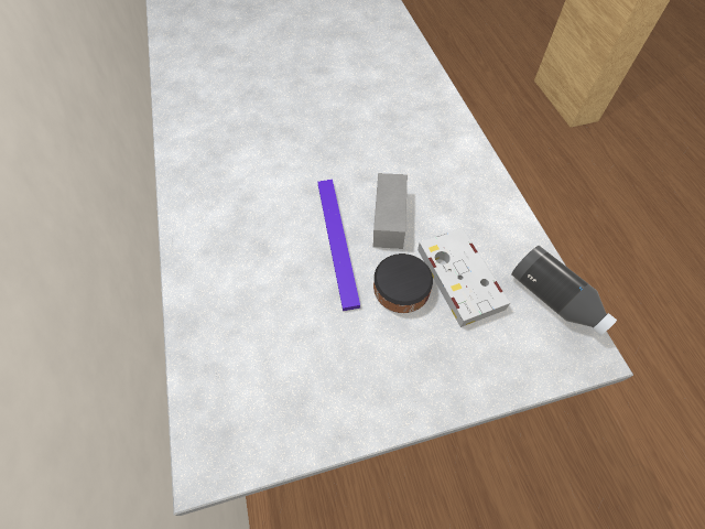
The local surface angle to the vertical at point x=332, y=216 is 89°.
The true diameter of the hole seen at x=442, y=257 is 2.3cm.
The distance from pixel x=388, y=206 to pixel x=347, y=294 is 15.2cm.
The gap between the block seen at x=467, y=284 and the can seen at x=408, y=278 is 0.9cm.
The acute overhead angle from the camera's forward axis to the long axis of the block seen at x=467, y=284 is 19°.
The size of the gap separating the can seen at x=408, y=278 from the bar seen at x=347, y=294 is 2.5cm.
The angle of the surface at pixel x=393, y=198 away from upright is 90°.
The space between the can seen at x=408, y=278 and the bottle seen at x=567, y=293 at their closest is 11.7cm.
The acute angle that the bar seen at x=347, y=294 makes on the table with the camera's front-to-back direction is 9°.
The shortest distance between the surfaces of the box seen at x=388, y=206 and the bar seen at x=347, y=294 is 4.1cm.
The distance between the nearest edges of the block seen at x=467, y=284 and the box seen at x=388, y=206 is 2.3cm.
